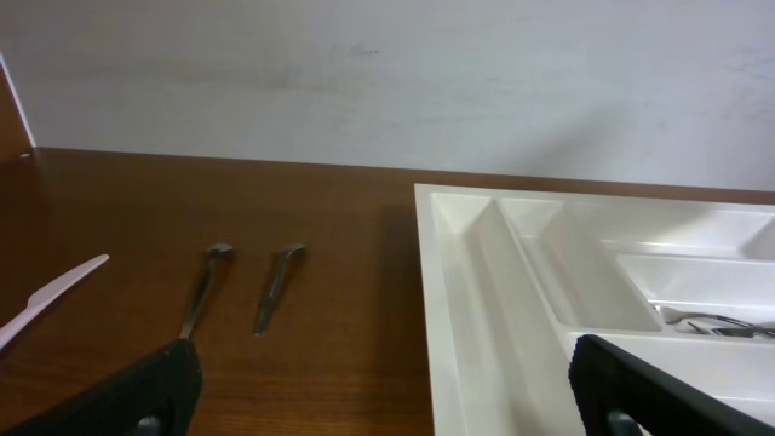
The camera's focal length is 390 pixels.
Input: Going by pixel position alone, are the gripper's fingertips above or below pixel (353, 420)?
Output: above
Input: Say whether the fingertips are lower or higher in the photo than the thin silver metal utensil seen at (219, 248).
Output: lower
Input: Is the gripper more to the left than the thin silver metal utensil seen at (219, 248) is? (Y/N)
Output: N
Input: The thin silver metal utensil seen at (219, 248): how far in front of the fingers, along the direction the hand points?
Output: approximately 28.2cm
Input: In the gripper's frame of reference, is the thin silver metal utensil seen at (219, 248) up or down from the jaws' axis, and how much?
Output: down by 13.5cm
